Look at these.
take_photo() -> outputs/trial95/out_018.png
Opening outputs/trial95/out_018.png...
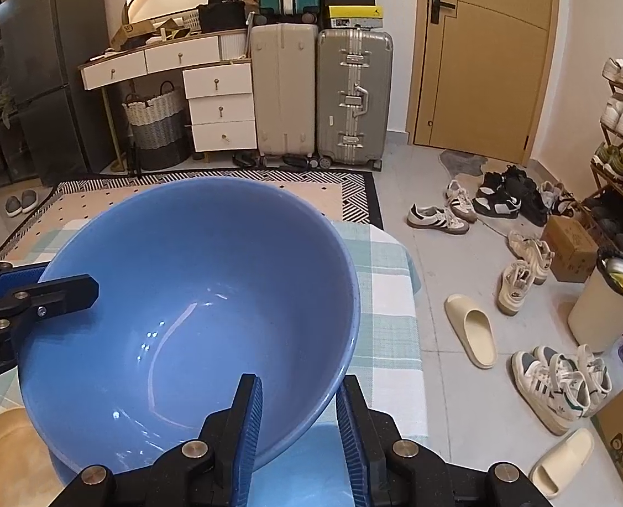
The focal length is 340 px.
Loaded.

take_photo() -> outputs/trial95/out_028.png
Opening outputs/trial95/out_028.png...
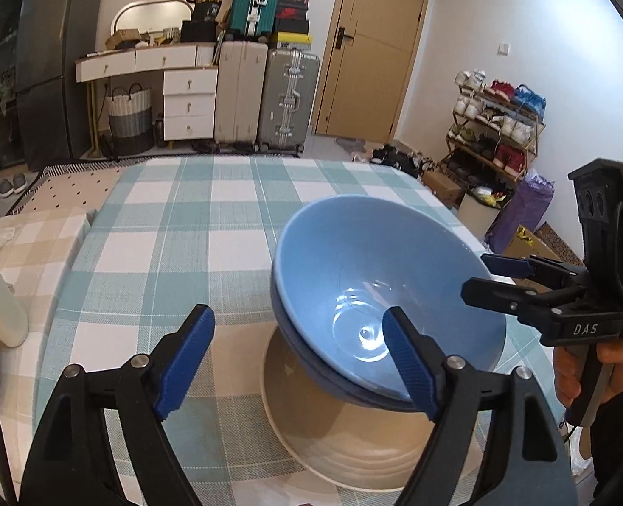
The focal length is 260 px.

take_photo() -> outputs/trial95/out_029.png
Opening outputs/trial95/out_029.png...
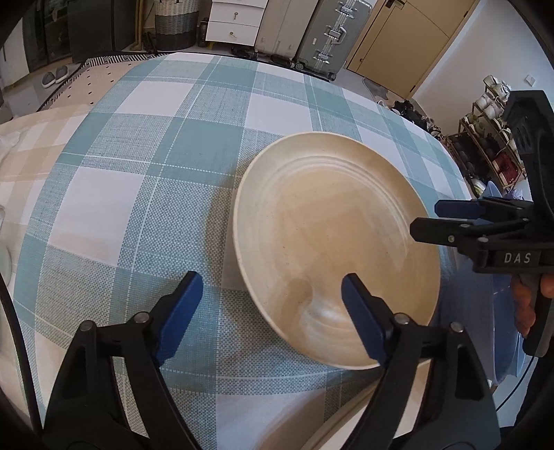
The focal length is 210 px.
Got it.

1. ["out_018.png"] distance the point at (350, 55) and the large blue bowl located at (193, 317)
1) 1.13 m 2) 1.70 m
2) 1.70 m
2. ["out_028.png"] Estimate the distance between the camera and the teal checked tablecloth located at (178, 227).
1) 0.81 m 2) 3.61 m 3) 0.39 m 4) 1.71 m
3) 0.39 m
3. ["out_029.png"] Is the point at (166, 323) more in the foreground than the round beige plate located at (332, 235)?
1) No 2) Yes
2) Yes
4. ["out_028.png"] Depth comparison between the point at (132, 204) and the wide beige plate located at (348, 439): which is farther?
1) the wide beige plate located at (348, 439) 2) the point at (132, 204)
2) the point at (132, 204)
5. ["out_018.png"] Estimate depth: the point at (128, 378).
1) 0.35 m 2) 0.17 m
2) 0.17 m
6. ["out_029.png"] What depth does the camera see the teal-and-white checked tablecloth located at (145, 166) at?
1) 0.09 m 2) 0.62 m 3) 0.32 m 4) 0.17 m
4) 0.17 m
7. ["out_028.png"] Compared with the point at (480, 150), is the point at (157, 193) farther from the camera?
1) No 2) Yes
1) No
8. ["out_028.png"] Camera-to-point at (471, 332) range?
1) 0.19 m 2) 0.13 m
1) 0.19 m
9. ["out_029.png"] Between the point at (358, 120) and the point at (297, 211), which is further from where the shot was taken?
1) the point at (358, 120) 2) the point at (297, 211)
1) the point at (358, 120)
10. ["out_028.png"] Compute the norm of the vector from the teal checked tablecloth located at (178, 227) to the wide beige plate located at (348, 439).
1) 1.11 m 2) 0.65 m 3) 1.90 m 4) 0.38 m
4) 0.38 m
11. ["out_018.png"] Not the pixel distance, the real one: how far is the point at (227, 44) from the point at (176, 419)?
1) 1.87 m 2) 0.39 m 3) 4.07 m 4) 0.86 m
1) 1.87 m
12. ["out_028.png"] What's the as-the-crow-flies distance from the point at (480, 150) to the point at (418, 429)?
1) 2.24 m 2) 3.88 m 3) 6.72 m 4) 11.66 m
1) 2.24 m
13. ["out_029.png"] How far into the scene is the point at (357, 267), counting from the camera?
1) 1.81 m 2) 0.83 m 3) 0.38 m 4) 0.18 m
4) 0.18 m
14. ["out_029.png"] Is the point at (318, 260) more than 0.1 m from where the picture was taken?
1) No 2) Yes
2) Yes
